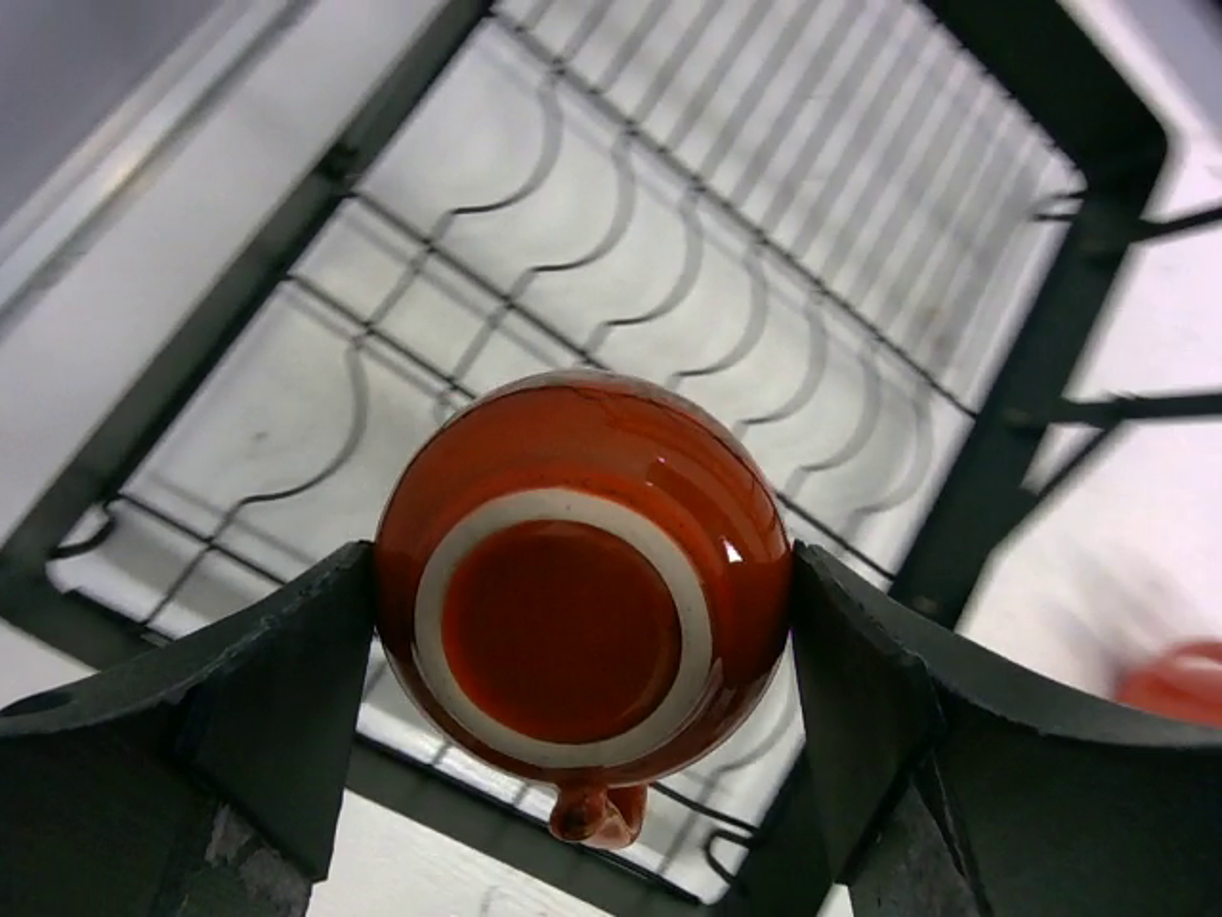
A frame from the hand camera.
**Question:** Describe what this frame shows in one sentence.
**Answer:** Two dark gripper fingers hold a glossy orange-red cup, its underside facing the camera, above a black wire dish rack on a white surface.

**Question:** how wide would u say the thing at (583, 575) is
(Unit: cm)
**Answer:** 7.7 centimetres.

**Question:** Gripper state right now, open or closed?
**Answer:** Closed on an object

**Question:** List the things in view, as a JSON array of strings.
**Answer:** ["glossy orange-red cup", "black wire dish rack", "dark gripper fingers", "white surface", "blurry red object at the right edge"]

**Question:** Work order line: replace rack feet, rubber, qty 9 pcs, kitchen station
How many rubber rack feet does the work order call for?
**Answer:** The work order calls for 9 pcs.

